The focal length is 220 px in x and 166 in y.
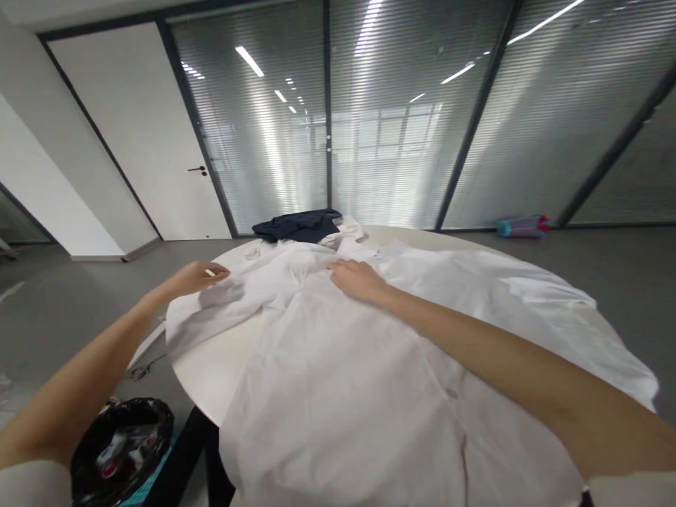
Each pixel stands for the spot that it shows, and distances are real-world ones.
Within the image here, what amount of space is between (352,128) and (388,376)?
24.208ft

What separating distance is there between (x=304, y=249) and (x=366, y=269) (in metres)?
0.173

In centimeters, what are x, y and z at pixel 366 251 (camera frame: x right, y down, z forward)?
(7.2, -0.6, 61.8)

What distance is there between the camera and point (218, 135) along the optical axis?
1.734 metres

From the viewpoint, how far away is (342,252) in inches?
23.45

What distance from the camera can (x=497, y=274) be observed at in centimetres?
52.9

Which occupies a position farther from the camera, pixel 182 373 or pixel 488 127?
pixel 488 127

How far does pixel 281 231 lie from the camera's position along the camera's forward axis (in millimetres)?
564

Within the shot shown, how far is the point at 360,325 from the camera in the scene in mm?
384

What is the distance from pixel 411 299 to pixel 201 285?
35.3cm

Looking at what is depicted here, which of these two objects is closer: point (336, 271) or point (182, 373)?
point (182, 373)

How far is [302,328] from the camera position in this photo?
368 mm

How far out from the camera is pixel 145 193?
195.3 centimetres

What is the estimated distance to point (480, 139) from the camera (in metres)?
2.049

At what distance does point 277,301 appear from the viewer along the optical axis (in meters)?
0.411

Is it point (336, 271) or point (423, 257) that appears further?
point (423, 257)

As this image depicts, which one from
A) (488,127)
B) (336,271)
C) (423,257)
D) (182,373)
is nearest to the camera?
(182,373)

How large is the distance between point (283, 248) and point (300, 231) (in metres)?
0.070

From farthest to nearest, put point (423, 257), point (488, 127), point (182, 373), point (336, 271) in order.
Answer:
point (488, 127) → point (423, 257) → point (336, 271) → point (182, 373)

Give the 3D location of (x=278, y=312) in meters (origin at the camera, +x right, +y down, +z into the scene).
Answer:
(-0.111, 0.146, 0.404)

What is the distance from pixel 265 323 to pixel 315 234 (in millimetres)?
304

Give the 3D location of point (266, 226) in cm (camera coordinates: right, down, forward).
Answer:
(-21.5, -10.8, 64.5)

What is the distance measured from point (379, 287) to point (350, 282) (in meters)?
0.052
